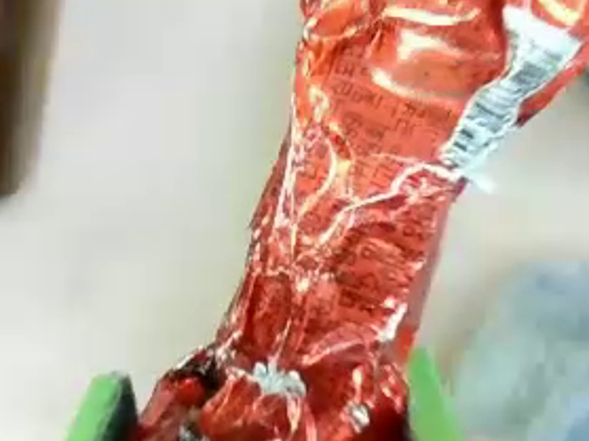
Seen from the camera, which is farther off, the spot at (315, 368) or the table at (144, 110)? table at (144, 110)
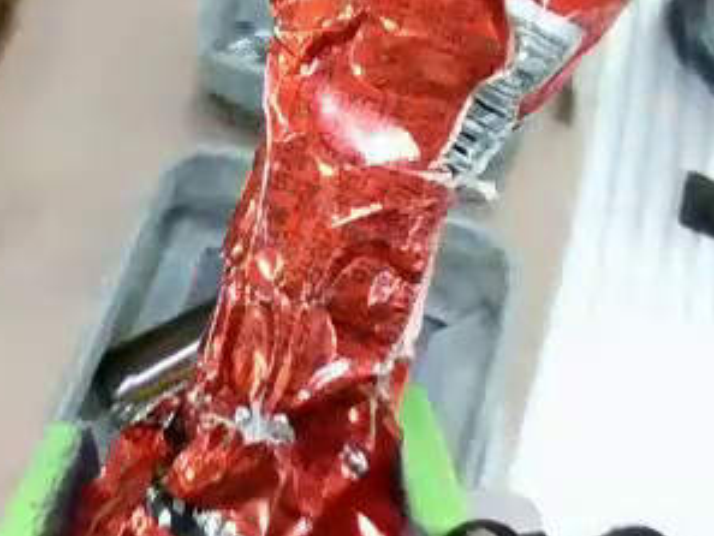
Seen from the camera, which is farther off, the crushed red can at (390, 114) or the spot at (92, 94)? spot at (92, 94)
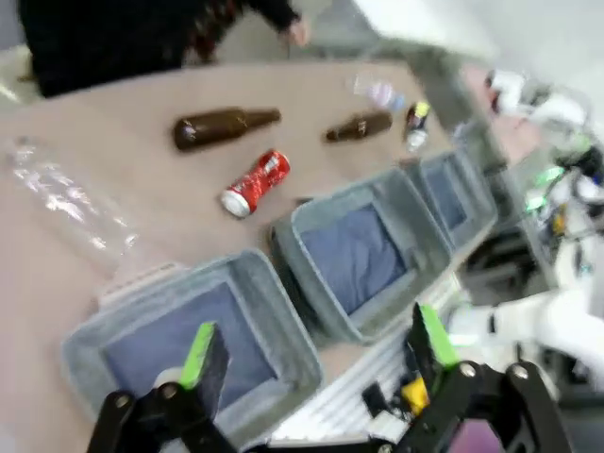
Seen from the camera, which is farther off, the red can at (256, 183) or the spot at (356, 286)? spot at (356, 286)
